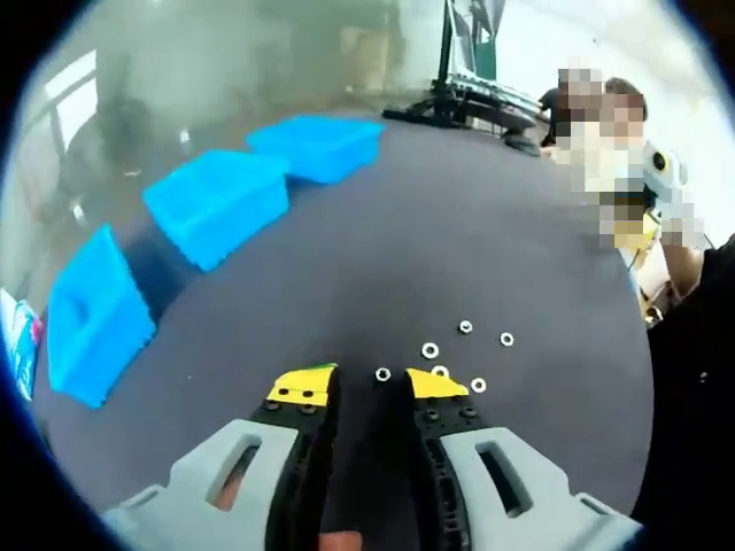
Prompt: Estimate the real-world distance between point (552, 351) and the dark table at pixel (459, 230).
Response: 13.8 cm

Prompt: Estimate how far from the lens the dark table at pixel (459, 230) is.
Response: It's roughly 22.1 cm from the lens.

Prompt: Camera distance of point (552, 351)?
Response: Maybe 13.2 cm.

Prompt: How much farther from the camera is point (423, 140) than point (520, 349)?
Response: Something like 29.0 cm.

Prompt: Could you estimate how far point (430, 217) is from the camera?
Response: Maybe 23.3 cm.

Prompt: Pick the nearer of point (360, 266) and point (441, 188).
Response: Pretty sure it's point (360, 266).

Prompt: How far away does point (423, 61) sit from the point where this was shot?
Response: It's 68.5 cm away.

